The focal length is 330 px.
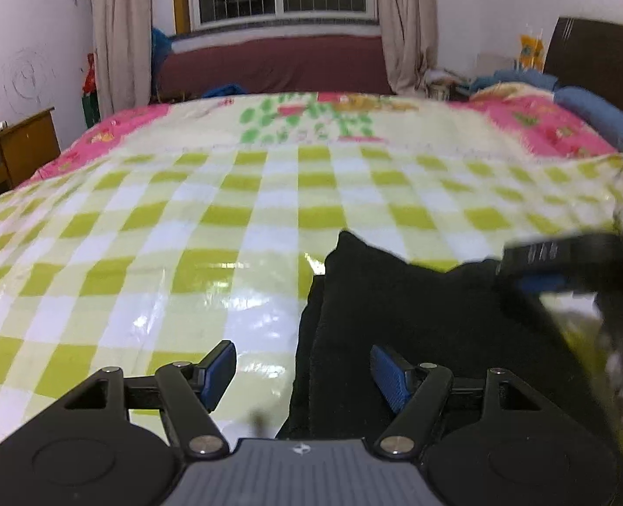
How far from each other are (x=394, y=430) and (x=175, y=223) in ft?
1.16

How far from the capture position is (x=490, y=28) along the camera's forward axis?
166.7 centimetres

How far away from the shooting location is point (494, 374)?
0.08 meters

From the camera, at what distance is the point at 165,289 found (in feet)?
0.89

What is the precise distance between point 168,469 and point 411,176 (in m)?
0.52

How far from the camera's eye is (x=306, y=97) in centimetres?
108.0

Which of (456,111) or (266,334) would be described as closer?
(266,334)

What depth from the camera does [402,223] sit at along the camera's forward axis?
1.242ft

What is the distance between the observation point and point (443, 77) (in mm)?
1848

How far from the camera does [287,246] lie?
12.98 inches

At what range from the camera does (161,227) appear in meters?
0.35

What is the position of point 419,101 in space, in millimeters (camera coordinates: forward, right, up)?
(1049, 393, 551)

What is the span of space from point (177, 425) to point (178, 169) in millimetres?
521

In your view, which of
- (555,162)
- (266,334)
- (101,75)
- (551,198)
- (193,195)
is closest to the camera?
(266,334)

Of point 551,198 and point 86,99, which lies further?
point 86,99

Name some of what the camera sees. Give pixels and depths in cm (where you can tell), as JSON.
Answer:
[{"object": "green-and-white checkered plastic sheet", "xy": [210, 240], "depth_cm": 32.9}, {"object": "pink floral bedsheet", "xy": [538, 122], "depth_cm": 74.5}, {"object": "dark headboard", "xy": [594, 52]}, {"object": "black pants", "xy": [407, 310]}, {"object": "wooden desk", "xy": [6, 153]}]

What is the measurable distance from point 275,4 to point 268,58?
1.736 ft

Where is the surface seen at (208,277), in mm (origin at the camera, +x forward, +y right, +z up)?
(284, -93, -21)
